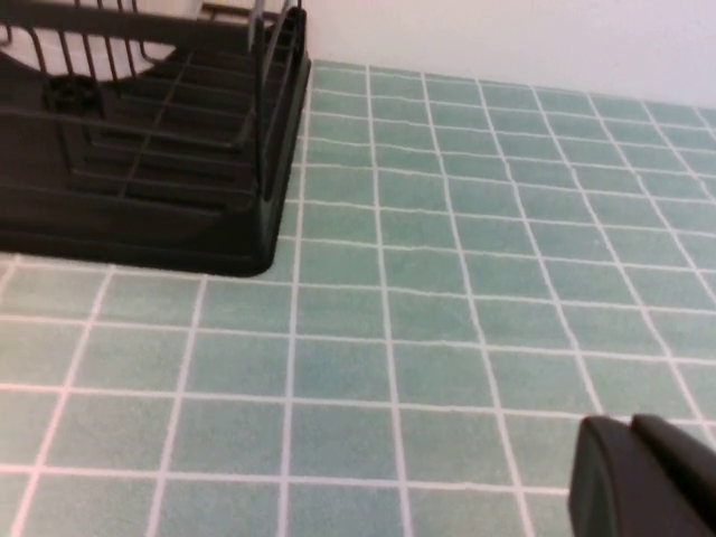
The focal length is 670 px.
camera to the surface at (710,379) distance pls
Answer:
310 mm from the camera.
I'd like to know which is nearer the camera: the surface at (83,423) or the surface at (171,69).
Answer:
It looks like the surface at (83,423) is nearer.
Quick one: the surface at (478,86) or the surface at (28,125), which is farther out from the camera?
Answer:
The surface at (478,86), by depth.
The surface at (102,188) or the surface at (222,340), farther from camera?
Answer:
The more distant is the surface at (102,188).
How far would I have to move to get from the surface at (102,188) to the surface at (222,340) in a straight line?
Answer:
My estimate is 115 mm.
